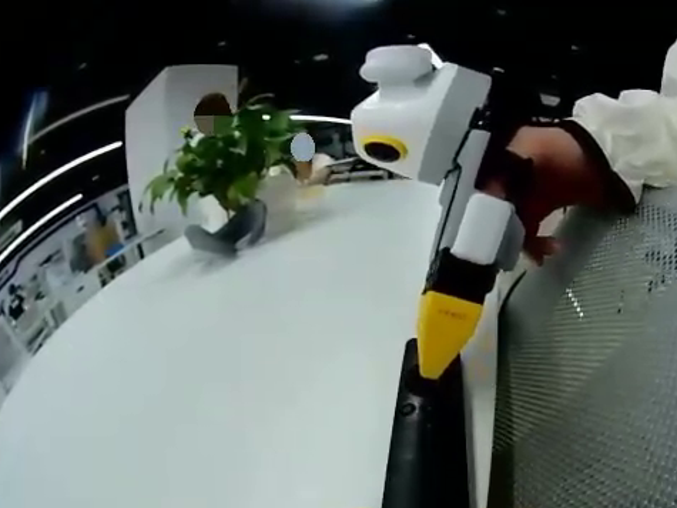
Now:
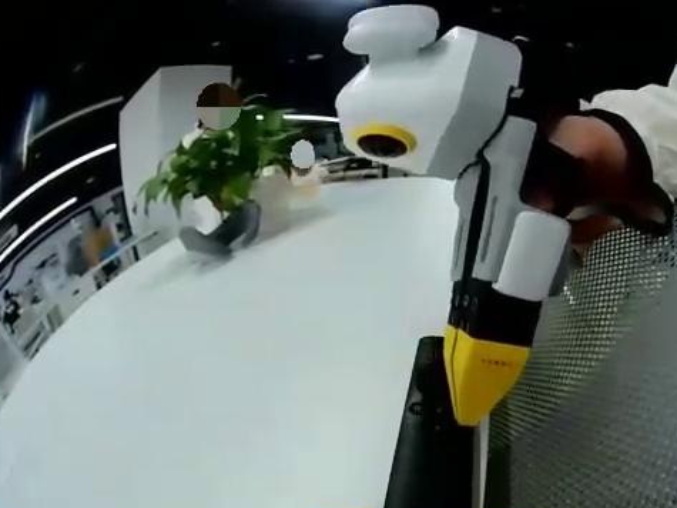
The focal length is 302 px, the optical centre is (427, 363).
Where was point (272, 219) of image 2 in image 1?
[278, 218]
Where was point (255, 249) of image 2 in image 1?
[261, 248]
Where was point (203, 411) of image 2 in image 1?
[206, 409]
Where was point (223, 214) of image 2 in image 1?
[229, 213]
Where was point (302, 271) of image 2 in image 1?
[308, 272]
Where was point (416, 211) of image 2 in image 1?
[422, 214]
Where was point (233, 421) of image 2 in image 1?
[236, 419]
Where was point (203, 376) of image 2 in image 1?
[207, 373]
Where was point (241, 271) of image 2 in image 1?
[246, 270]
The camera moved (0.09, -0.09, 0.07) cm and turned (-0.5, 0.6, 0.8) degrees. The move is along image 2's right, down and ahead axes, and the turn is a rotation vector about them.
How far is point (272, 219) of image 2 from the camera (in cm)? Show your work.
Match in image 1: (278, 218)
Lens distortion: too large to triangulate
Depth: about 50.5 cm
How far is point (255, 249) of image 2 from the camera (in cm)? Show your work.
Match in image 1: (261, 248)
Lens distortion: too large to triangulate
Depth: about 44.4 cm
